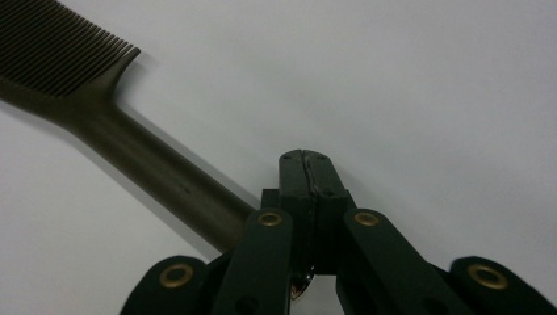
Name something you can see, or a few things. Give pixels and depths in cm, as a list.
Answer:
- comb handle [158,173]: 8.7 cm

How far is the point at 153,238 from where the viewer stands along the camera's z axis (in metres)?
0.107

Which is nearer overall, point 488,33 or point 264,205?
point 264,205

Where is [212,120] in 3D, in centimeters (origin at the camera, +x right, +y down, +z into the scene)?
(-2.8, -1.6, 12.3)

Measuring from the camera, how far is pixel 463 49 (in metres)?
0.143

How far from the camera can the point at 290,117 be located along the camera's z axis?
0.126 m

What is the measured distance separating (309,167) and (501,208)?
0.090 metres

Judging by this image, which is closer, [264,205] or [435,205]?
[264,205]

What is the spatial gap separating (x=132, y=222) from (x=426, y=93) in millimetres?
139

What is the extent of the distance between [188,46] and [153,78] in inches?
0.89

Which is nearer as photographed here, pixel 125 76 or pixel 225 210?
pixel 225 210

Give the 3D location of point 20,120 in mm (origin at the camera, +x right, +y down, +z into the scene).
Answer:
(-99, -14, 109)

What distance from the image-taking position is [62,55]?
4.21 inches

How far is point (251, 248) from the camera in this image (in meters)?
0.061

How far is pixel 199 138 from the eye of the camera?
120 mm

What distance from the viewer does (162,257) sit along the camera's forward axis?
0.345 ft

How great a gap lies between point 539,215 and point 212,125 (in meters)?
0.142

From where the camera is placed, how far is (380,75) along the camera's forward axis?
0.135 meters
